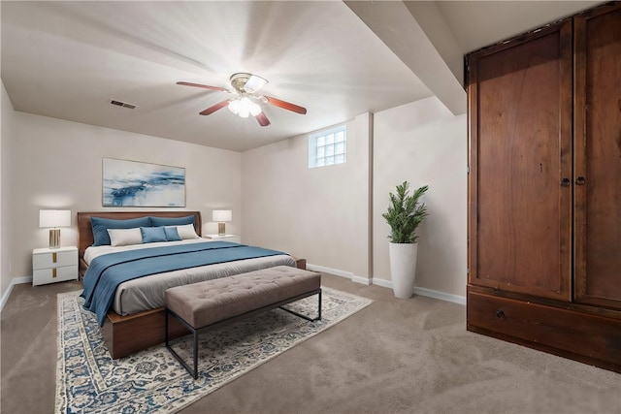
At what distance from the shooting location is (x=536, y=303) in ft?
6.81

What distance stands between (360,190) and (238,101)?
218 cm

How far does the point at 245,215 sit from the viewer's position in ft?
21.2

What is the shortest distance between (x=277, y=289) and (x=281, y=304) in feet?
0.52

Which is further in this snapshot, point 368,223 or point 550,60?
point 368,223

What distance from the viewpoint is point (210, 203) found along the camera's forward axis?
5.97m

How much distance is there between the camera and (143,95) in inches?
131

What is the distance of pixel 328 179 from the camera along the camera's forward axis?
4637 millimetres

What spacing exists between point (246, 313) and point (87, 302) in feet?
5.66

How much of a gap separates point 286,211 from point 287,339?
327cm

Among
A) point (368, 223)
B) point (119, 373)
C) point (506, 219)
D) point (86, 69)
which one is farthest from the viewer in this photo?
point (368, 223)

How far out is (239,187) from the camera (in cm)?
652

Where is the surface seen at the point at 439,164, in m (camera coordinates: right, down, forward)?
(1.60, -0.53, 3.37)

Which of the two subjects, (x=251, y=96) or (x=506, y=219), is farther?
(x=251, y=96)

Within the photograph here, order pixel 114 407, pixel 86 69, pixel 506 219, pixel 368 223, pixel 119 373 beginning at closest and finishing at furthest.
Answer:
pixel 114 407
pixel 119 373
pixel 506 219
pixel 86 69
pixel 368 223

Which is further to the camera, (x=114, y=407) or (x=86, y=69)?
(x=86, y=69)

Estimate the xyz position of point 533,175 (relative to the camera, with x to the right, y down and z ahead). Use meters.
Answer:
(1.71, -0.24, 2.08)

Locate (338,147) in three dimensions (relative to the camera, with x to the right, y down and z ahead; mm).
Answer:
(472, -1011, 4621)

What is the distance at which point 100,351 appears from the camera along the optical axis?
2107 mm

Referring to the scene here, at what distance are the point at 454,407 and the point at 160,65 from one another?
3.57m

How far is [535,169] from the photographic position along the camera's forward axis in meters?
2.07

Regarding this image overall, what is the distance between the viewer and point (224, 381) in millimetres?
1763

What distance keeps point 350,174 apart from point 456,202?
63.2 inches
